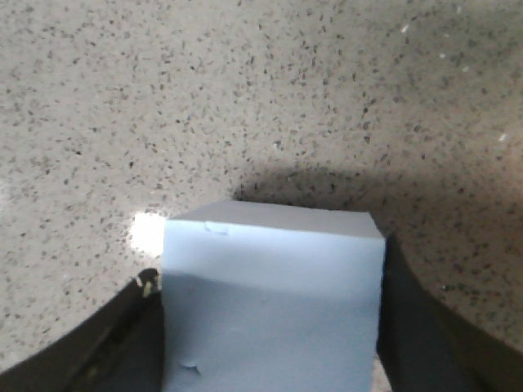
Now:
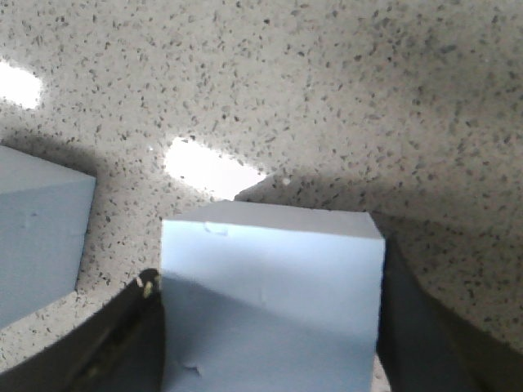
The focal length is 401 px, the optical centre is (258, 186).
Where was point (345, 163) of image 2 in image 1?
hidden
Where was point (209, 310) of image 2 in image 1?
moved
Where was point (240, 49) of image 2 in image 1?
[5, 261]
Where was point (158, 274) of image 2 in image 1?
on the gripper
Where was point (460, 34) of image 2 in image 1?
hidden
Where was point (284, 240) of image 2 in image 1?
moved
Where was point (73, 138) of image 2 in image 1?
out of view
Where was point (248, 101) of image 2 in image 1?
[19, 303]
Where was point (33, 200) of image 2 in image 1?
out of view
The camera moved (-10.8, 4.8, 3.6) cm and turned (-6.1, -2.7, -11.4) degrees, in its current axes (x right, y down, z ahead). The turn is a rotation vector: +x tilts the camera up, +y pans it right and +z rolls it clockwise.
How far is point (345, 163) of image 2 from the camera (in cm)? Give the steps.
In image 1: hidden, so can't triangulate
Depth ≈ 16.3 cm
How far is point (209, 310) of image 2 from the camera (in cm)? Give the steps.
In image 1: it moved, so can't triangulate
Depth ≈ 10.5 cm
